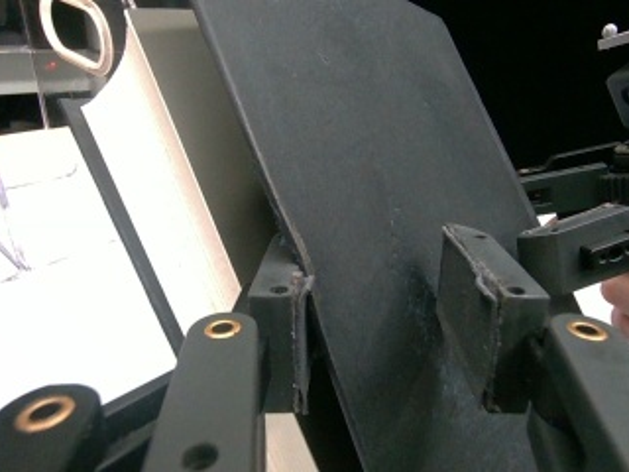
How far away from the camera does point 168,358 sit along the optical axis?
21.4 centimetres

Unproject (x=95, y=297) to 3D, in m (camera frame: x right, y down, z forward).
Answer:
(-0.121, 0.034, 0.242)

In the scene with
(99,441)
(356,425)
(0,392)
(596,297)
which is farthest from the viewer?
(596,297)

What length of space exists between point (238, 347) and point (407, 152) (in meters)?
0.08

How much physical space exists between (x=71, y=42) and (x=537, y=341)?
328 mm

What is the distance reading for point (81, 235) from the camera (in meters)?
0.28

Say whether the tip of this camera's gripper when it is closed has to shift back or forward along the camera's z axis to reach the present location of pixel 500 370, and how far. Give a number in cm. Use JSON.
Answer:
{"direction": "back", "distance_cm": 4.5}

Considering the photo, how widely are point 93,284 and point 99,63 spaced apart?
135 millimetres

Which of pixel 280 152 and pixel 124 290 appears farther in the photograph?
pixel 124 290

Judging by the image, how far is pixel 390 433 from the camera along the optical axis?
0.09 metres

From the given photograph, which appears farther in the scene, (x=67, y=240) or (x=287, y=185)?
(x=67, y=240)

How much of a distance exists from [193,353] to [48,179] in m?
0.33

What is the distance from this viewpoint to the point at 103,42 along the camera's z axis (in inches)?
10.18

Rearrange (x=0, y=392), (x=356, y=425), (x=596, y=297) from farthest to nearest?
(x=596, y=297), (x=0, y=392), (x=356, y=425)

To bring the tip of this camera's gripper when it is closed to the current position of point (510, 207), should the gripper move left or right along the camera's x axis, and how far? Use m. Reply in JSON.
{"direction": "right", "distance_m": 0.064}

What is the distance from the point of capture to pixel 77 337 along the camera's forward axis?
0.714 feet

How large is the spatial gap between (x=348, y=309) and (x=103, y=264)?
22.2cm

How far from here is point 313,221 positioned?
89 millimetres

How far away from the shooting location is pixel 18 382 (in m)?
0.19

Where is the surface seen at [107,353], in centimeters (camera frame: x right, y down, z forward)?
(-10.1, 5.7, 21.2)

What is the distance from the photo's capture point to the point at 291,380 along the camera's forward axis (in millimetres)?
76

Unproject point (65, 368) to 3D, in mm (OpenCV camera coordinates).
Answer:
(-114, 61, 202)

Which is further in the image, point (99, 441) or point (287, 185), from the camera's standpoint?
point (287, 185)

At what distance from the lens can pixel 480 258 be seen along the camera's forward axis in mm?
77

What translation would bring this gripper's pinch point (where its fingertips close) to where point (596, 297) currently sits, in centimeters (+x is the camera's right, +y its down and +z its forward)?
(19.2, 3.8, 18.8)

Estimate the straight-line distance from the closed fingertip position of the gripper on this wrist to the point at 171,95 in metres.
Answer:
0.07

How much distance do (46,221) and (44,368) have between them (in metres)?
0.12
